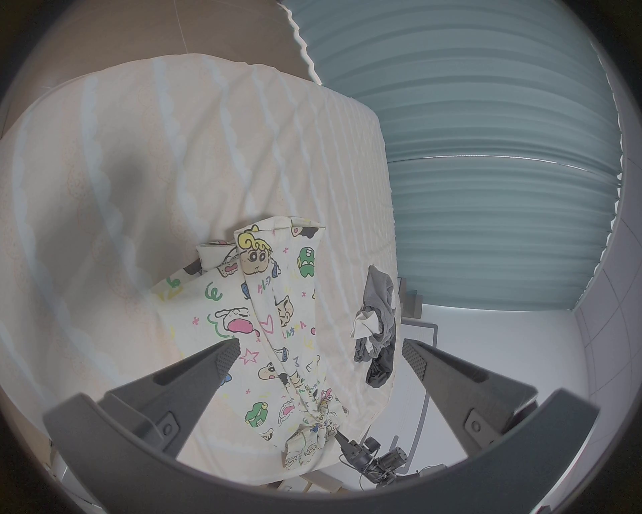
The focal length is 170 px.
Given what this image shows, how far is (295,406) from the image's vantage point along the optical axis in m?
0.256

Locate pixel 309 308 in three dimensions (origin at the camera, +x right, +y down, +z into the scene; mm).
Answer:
(-17, 81, 267)

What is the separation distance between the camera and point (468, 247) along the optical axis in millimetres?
1277

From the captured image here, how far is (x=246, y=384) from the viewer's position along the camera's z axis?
18.2 centimetres

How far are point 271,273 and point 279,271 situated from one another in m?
0.015

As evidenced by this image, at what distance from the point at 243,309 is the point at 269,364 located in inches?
3.81

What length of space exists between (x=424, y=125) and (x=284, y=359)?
57.98 inches

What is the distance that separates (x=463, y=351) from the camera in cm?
131.0

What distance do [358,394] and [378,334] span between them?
0.391m

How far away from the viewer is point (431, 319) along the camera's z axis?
1745 mm

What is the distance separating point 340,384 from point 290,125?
678 mm

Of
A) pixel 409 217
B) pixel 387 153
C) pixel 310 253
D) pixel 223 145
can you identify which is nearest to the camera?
pixel 223 145

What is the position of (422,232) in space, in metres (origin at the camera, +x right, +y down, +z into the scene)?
(0.920, -0.228, 1.418)

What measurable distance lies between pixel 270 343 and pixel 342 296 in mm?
275

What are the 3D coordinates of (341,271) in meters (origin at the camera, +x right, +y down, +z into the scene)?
(0.053, 0.036, 0.436)

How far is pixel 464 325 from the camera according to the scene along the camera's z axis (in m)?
1.520

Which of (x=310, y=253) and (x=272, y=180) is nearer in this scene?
(x=272, y=180)

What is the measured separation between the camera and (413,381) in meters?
1.262

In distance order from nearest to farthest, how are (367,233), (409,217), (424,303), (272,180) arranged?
1. (272,180)
2. (367,233)
3. (409,217)
4. (424,303)

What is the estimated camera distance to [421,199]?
1253 millimetres

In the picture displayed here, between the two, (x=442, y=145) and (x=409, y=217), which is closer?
(x=442, y=145)

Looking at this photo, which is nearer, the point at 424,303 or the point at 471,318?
the point at 471,318

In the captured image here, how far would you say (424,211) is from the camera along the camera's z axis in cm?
129.8
